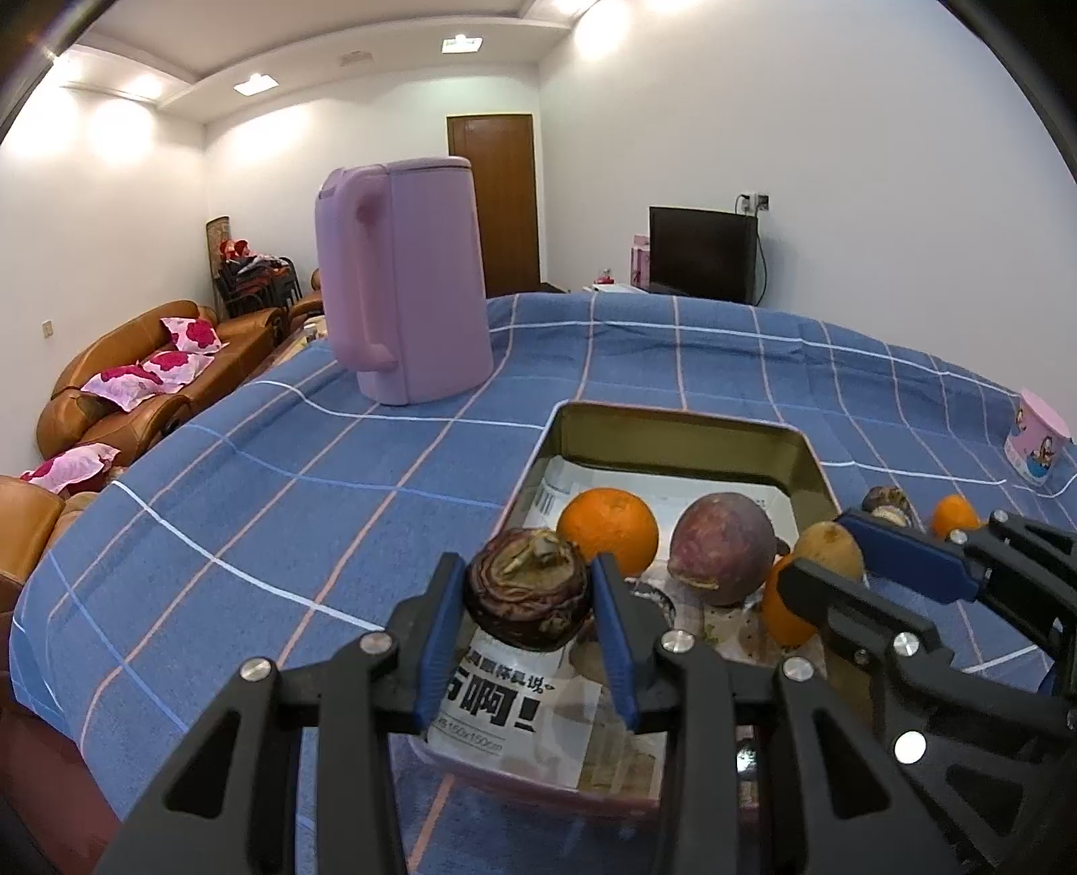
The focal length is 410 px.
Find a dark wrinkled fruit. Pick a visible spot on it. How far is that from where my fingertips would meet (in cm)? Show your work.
Where the fingertips would meet: pixel (526, 567), depth ≈ 13.1 cm
Dark wrinkled fruit: pixel (529, 587), depth ≈ 10.6 cm
Forward = object depth − fingertip depth = 10.6 − 13.1 = -2.5 cm
Right of the fingertips ≈ 0.1 cm
Down from the fingertips ≈ -0.1 cm
Straight-line distance = √(forward² + right² + down²) = √((-2.5)² + 0.1² + (-0.1)²) = 2.5 cm
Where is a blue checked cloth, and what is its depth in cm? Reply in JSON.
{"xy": [274, 530], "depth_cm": 21.4}
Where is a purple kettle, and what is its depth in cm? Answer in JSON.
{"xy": [394, 229], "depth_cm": 27.1}
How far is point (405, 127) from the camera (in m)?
2.908
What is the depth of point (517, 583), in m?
0.106
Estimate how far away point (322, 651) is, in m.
0.149
